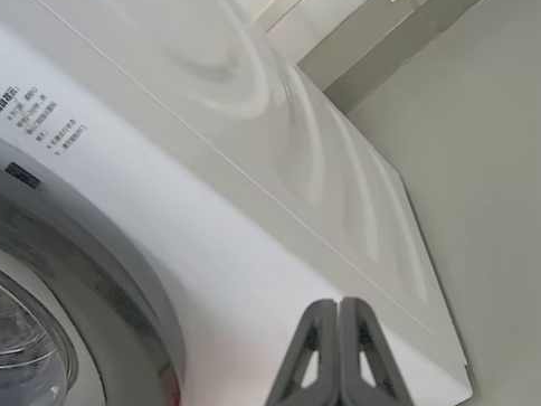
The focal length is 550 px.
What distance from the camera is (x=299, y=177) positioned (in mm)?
531

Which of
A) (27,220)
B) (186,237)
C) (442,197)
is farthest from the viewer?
(442,197)

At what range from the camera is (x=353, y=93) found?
118.6 centimetres

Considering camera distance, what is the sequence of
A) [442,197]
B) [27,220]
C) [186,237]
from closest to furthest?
[27,220] → [186,237] → [442,197]

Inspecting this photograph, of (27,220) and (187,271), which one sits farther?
(187,271)

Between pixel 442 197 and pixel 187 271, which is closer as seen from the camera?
pixel 187 271

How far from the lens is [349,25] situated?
1273mm

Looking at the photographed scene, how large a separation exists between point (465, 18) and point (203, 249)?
0.914 metres

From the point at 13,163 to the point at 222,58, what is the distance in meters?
0.253

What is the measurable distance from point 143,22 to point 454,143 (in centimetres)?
56.6

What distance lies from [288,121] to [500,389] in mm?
367

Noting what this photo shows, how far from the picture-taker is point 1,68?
347mm

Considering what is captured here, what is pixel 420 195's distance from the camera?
0.850 meters

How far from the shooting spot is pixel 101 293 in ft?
1.283

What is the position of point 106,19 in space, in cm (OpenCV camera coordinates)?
(-12.2, -13.8, 42.8)

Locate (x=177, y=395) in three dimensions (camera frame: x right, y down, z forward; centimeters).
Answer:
(-8.0, 16.7, 47.2)

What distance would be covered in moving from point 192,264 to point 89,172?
0.105 metres

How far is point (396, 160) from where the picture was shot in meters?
0.967

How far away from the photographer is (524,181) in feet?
2.297

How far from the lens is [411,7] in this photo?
1.111 meters

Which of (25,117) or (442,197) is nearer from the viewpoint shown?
(25,117)

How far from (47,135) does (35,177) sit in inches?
1.51

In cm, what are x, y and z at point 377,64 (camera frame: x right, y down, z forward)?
(22.8, -29.2, 115.3)
